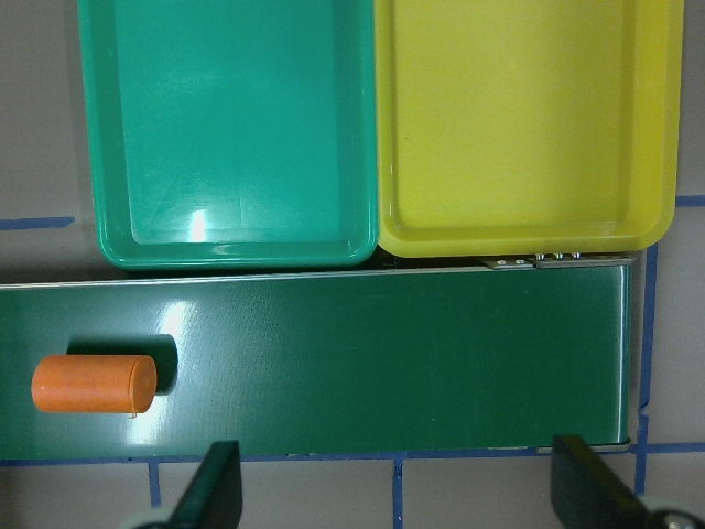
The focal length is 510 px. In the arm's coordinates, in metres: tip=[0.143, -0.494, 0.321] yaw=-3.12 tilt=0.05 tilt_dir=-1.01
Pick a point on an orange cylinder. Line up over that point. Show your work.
Orange cylinder: pixel (69, 382)
Where the gripper would land: (379, 314)
Error right in the image ≈ -0.244 m
Error up in the image ≈ -0.048 m
Image right, in the arm's axes = (cos(yaw), sin(yaw)) = (cos(-3.12), sin(-3.12)) = (-1.000, -0.022)
Image up, in the arm's axes = (-sin(yaw), cos(yaw)) = (0.022, -1.000)
Move = error right * image right + error up * image up = -0.244 * (-1.000, -0.022) + (-0.048) * (0.022, -1.000) = (0.243, 0.053) m
Target = tip + move = (0.143, -0.494) + (0.243, 0.053) = (0.386, -0.441) m
Distance to move = sqrt(0.243^2 + 0.053^2) = 0.249 m
Lined up to begin with (within 0.02 m)? 0.249 >= 0.02, so no
